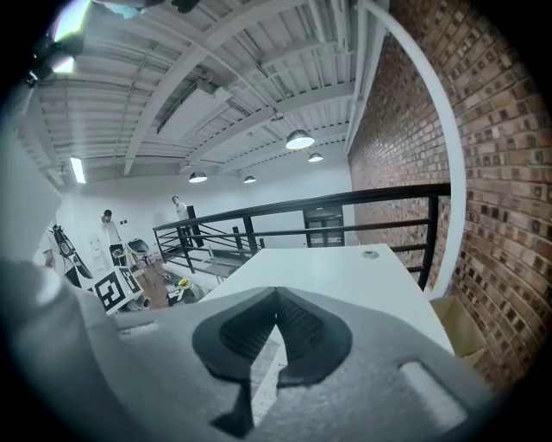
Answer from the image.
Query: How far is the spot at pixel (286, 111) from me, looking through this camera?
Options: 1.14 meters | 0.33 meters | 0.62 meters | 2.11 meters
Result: 2.11 meters
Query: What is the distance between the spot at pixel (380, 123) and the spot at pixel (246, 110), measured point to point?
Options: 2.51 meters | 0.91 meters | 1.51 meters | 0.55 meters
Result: 2.51 meters
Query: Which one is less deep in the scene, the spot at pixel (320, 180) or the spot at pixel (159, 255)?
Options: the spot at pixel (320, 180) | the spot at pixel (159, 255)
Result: the spot at pixel (159, 255)
